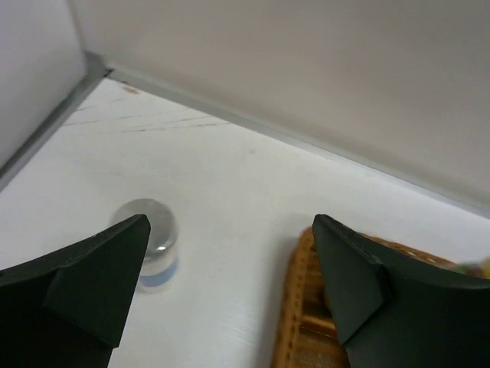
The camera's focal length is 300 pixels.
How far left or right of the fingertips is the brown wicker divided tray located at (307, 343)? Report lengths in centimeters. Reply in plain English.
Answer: From here, 9.0cm right.
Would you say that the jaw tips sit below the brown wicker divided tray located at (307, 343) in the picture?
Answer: No.
